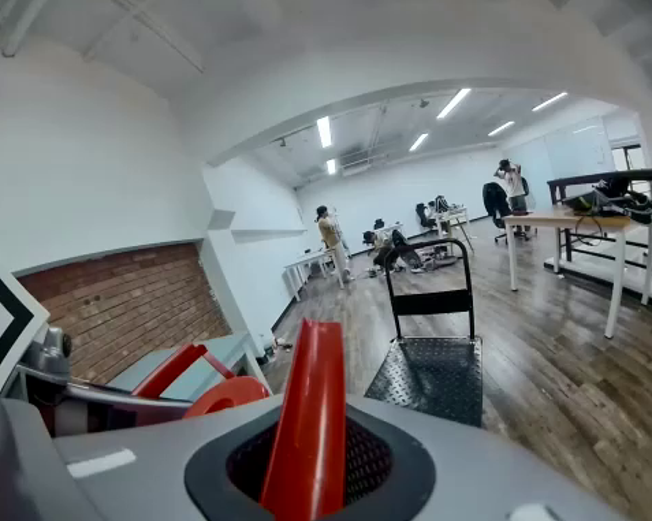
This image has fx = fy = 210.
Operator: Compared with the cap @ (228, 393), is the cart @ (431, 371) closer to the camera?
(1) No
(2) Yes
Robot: 1
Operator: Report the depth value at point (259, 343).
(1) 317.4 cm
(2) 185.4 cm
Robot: 2
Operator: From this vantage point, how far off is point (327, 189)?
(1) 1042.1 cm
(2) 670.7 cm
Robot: 2
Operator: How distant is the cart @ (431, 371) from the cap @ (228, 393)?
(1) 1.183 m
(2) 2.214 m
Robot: 1
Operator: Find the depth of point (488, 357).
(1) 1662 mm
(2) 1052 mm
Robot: 2
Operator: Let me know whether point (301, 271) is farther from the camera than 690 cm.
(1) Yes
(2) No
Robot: 2
